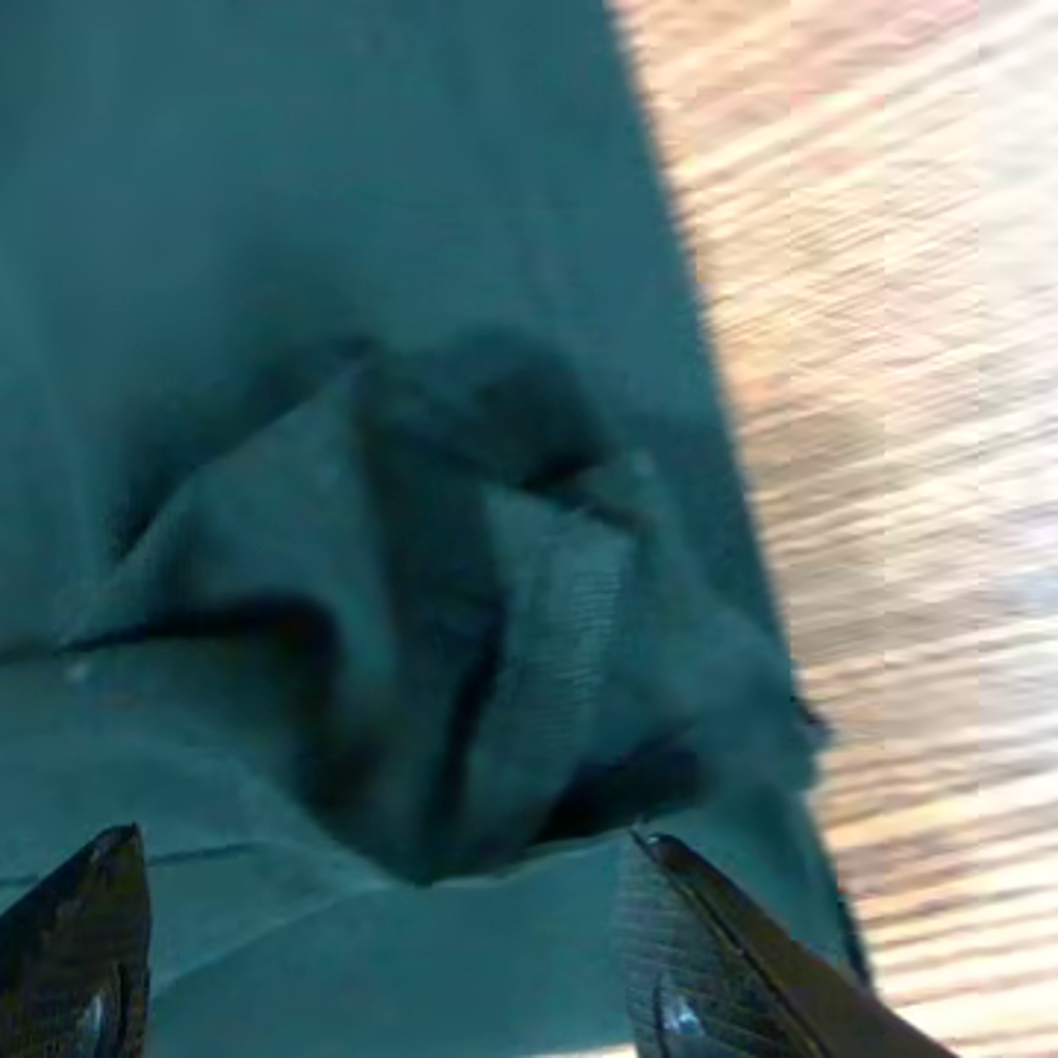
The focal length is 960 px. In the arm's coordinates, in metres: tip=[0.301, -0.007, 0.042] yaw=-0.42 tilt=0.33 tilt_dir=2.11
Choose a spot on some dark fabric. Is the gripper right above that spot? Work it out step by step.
Dark fabric: pixel (45, 524)
Spot straight below the gripper: (493, 690)
Gap right in the image ≈ -0.078 m
Gap up in the image ≈ 0.018 m
Image right, in the arm's axes = (cos(yaw), sin(yaw)) = (cos(-0.42), sin(-0.42)) = (0.913, -0.408)
Image up, in the arm's axes = (-sin(yaw), cos(yaw)) = (0.408, 0.913)
Move = gap right * image right + gap up * image up = -0.078 * (0.913, -0.408) + 0.018 * (0.408, 0.913) = (-0.064, 0.048) m
Target = tip + move = (0.301, -0.007) + (-0.064, 0.048) = (0.237, 0.041) m
Distance to move = sqrt((-0.064)^2 + 0.048^2) = 0.080 m
Lined up (within 0.02 m)? 0.080 >= 0.02, so no
